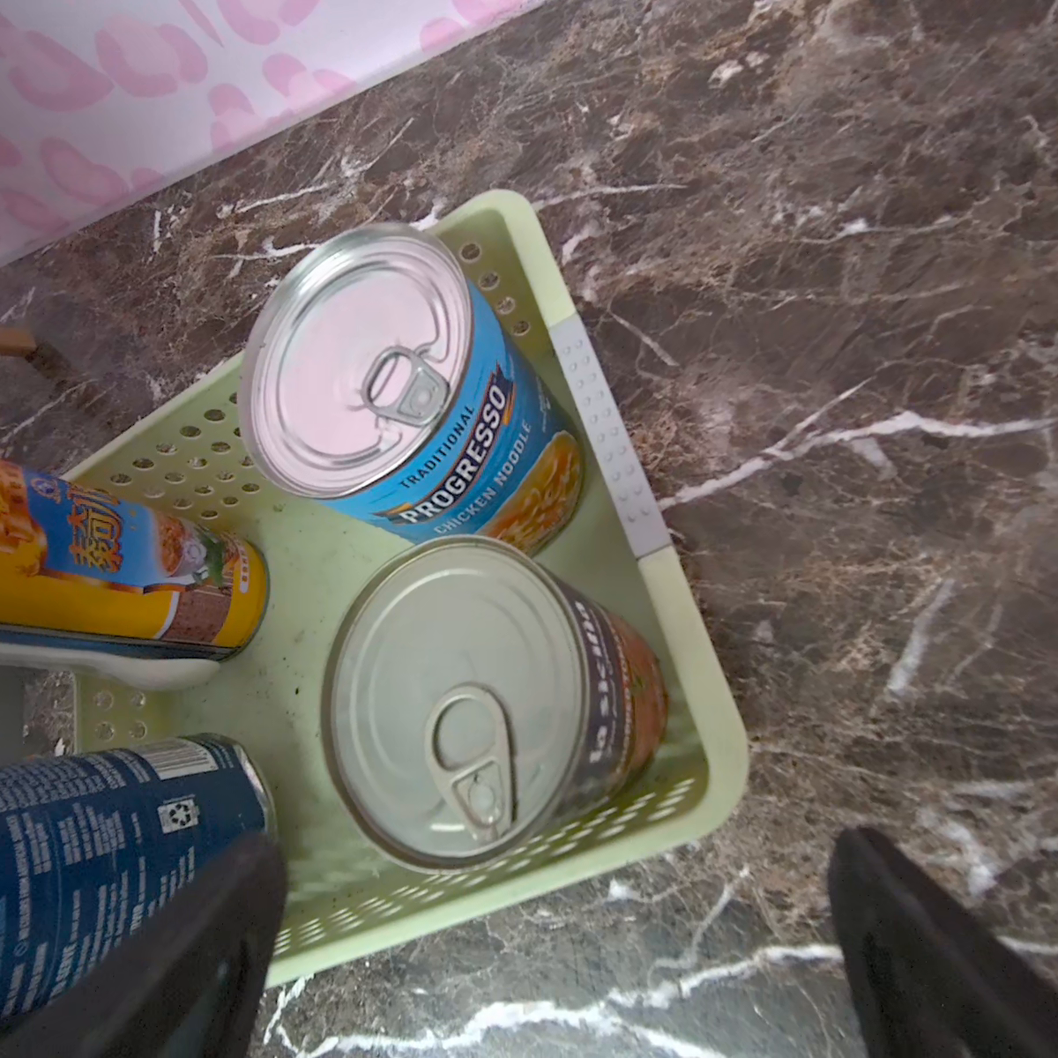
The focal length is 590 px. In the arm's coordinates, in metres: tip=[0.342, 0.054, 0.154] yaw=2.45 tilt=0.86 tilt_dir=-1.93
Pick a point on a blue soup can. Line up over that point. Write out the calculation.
Blue soup can: at (399, 416)
Going straight down, the gripper lands at: (639, 828)
Error right in the image ~ -0.059 m
Error up in the image ~ 0.103 m
Image right, in the arm's axes = (cos(yaw), sin(yaw)) = (cos(2.45), sin(2.45)) = (-0.770, 0.638)
Image up, in the arm's axes = (-sin(yaw), cos(yaw)) = (-0.638, -0.770)
Move = error right * image right + error up * image up = -0.059 * (-0.770, 0.638) + 0.103 * (-0.638, -0.770) = (-0.020, -0.117) m
Goal = tip + move = (0.342, 0.054) + (-0.020, -0.117) = (0.322, -0.063) m
Distance to move = sqrt((-0.020)**2 + (-0.117)**2) = 0.119 m
Lined up before moving (within 0.02 m)? 0.119 >= 0.02, so no
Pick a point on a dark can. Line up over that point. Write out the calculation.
Dark can: at (494, 707)
Going straight down, the gripper lands at: (639, 828)
Error right in the image ~ -0.028 m
Error up in the image ~ 0.026 m
Image right, in the arm's axes = (cos(yaw), sin(yaw)) = (cos(2.45), sin(2.45)) = (-0.770, 0.638)
Image up, in the arm's axes = (-sin(yaw), cos(yaw)) = (-0.638, -0.770)
Move = error right * image right + error up * image up = -0.028 * (-0.770, 0.638) + 0.026 * (-0.638, -0.770) = (0.005, -0.038) m
Goal = tip + move = (0.342, 0.054) + (0.005, -0.038) = (0.347, 0.016) m
Distance to move = sqrt(0.005**2 + (-0.038)**2) = 0.038 m
Lined up before moving (within 0.02 m)? 0.038 >= 0.02, so no
